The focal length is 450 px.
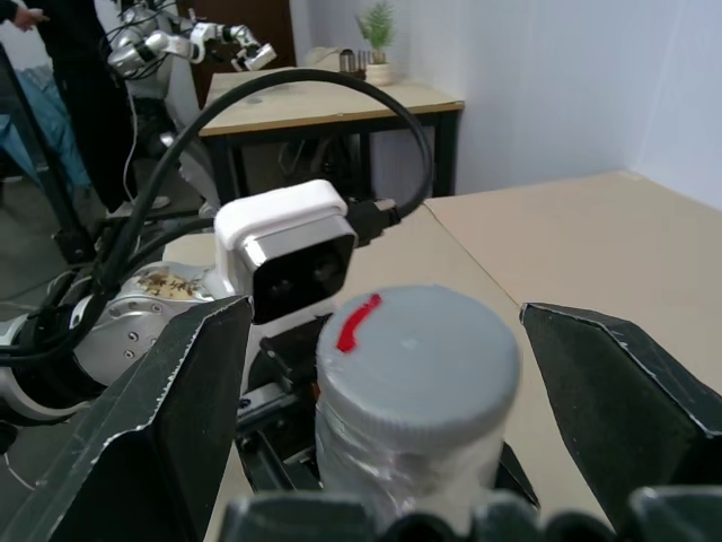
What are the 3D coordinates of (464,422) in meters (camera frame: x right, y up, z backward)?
(0.021, -0.030, -0.087)

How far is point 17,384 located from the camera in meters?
0.237

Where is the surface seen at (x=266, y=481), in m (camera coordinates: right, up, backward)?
(-0.032, -0.075, -0.158)

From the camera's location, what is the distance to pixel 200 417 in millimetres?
70

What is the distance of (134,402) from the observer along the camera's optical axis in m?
0.061

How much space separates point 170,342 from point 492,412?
6.3cm

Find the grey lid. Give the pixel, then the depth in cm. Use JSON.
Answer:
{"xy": [419, 351], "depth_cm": 9.4}

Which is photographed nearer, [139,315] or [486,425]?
[486,425]

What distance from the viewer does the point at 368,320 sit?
0.100 metres

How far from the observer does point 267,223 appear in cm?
14.7

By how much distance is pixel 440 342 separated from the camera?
0.097 meters

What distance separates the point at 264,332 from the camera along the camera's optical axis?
0.169 m

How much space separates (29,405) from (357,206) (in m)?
0.220

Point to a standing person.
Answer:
(68, 68)

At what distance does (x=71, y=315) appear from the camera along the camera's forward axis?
22.9 centimetres

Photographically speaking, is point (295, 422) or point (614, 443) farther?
point (295, 422)

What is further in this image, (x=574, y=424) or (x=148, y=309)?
(x=148, y=309)
